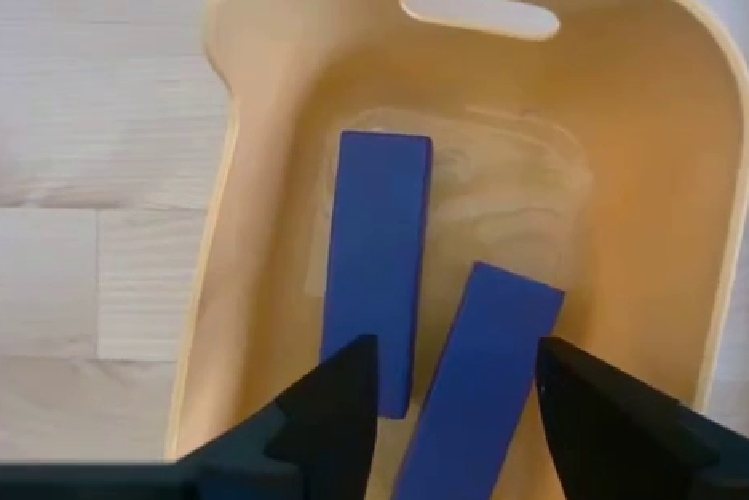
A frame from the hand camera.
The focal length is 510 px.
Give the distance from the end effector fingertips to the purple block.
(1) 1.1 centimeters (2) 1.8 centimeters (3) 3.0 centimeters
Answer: 3
